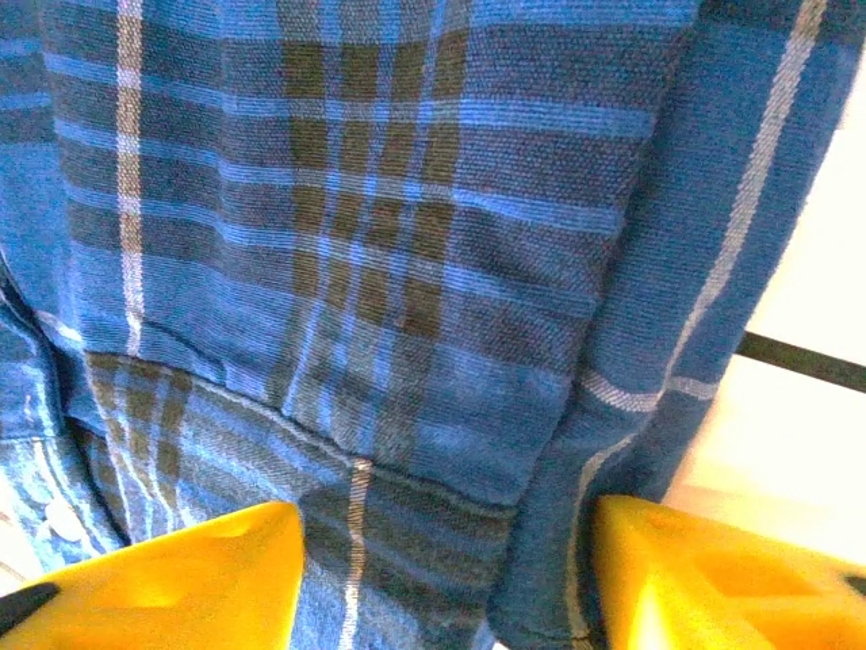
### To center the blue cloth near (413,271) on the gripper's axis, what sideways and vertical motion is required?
Centering the claw on the blue cloth means moving it 1 cm left and 4 cm up.

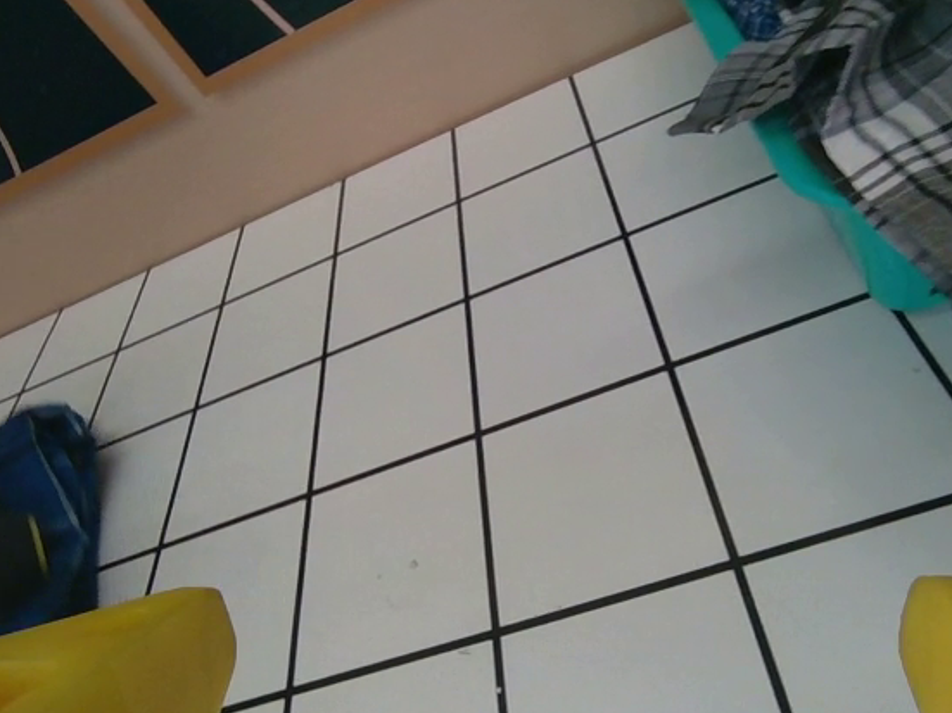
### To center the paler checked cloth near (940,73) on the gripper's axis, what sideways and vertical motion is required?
Centering the claw on the paler checked cloth near (940,73) means moving it 11 cm right and 6 cm up.

